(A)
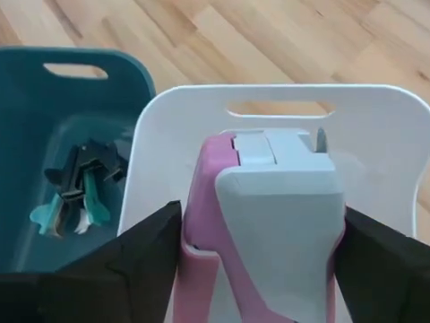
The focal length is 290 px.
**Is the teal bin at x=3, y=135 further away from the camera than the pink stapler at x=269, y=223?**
yes

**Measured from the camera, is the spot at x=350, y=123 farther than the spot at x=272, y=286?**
yes

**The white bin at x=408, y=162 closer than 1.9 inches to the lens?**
no

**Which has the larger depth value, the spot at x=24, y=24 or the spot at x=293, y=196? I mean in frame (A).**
the spot at x=24, y=24

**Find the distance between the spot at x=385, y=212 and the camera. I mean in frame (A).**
approximately 5.3 inches

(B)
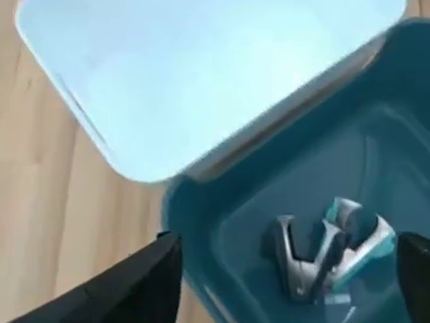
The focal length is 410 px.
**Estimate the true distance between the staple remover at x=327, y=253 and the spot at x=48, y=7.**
approximately 8.7 inches

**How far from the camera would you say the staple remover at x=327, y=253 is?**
approximately 9.5 inches

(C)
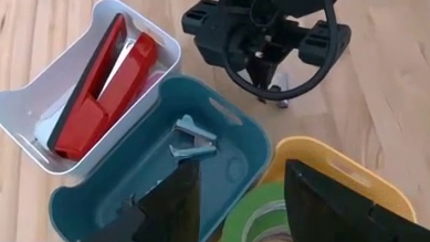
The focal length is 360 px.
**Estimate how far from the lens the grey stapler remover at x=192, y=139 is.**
approximately 17.1 inches

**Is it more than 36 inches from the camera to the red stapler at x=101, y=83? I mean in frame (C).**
no

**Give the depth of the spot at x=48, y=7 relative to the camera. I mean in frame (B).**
approximately 10.0 inches

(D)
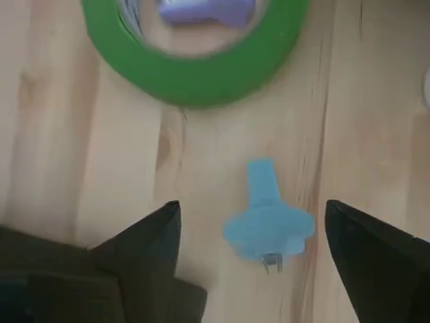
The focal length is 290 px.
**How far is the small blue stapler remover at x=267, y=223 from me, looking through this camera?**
approximately 4.5 inches

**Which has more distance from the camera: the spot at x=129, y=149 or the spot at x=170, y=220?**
the spot at x=129, y=149

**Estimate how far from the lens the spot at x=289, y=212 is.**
approximately 4.5 inches

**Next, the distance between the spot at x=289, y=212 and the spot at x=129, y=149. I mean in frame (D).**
approximately 3.9 inches

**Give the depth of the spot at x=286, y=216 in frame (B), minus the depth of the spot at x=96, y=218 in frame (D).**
3.4 inches

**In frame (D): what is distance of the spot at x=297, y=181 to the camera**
approximately 6.1 inches

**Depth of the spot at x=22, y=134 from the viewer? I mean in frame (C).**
approximately 16.0 inches

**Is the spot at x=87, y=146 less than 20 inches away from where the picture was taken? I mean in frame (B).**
yes

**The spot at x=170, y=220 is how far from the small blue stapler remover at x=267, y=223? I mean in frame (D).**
approximately 1.7 inches

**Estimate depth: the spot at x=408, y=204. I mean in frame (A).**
approximately 4.8 inches

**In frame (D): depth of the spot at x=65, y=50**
approximately 7.0 inches

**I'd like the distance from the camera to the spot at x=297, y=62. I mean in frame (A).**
approximately 8.8 inches

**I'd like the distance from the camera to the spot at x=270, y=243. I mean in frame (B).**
approximately 10.6 inches

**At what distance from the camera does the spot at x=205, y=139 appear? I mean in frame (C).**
approximately 16.8 inches

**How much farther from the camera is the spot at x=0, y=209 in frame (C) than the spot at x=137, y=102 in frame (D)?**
10.1 inches

